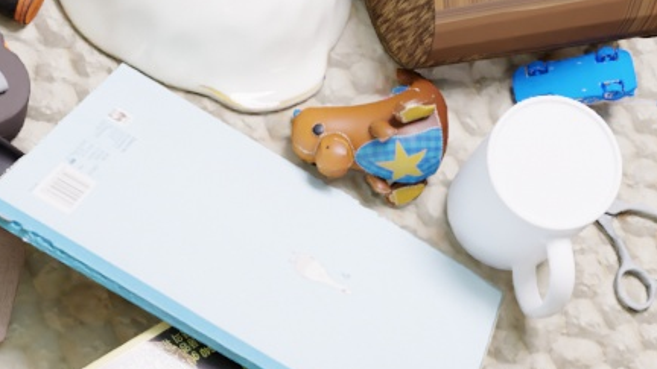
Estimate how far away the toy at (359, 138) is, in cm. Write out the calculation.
Endpoints: (290, 137), (449, 137)
Real size ~ 9.1 cm
Size in the image = 449 - 290 = 159 px
Focal length ~ 1400 px
Distance = focal length * real size / size in the image = 1400 * 9.1 / 159 = 80.1 cm
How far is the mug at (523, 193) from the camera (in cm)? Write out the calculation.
Endpoints: (608, 124), (520, 310)
Real size ~ 11.3 cm
Size in the image = sqrt((608 - 520)**2 + (310 - 124)**2) = 206 px
Distance = focal length * real size / size in the image = 1400 * 11.3 / 206 = 76.8 cm
